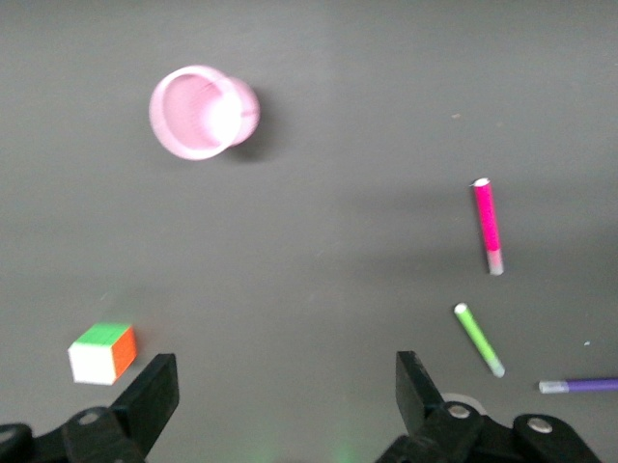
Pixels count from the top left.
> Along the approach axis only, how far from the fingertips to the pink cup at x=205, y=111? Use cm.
32.7 centimeters
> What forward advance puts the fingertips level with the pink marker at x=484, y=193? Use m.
0.312 meters
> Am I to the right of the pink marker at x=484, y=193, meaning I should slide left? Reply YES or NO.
NO
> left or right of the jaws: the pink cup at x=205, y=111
Left
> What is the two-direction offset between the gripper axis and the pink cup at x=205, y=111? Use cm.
Left 12.6 centimeters, then up 19.2 centimeters
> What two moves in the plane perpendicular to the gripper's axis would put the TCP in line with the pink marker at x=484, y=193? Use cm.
Right 22.6 centimeters, then up 8.8 centimeters
